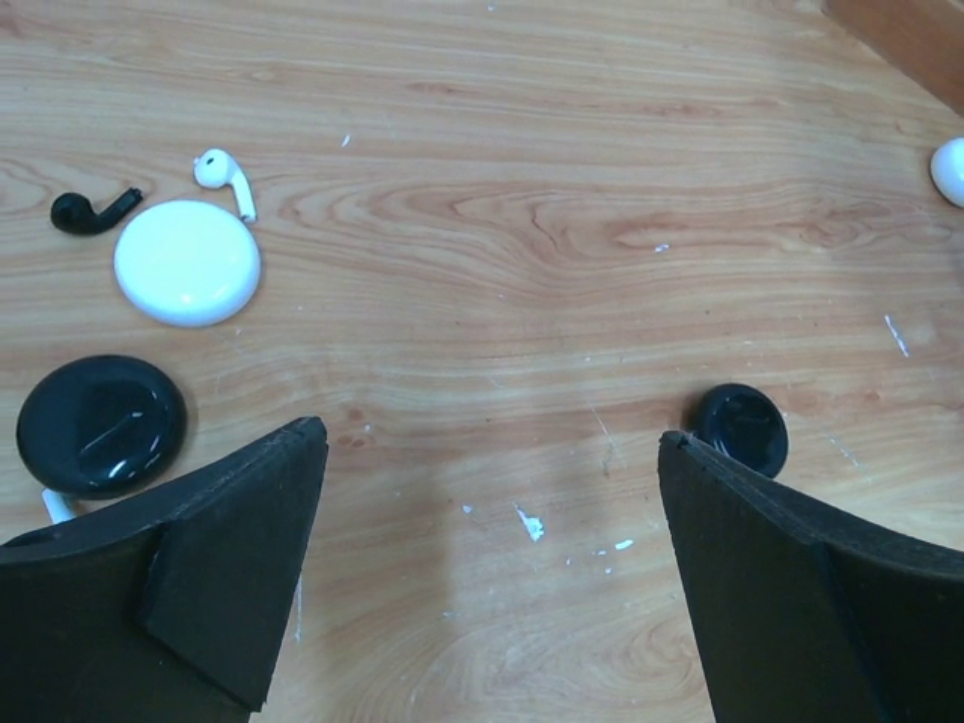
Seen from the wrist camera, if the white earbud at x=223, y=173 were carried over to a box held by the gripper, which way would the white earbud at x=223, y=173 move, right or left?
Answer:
right
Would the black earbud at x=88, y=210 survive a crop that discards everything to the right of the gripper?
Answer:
yes
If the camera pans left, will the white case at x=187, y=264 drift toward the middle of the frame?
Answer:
yes
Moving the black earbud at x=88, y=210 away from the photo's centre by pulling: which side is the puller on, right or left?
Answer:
left
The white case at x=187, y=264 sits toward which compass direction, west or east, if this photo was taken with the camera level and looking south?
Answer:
east
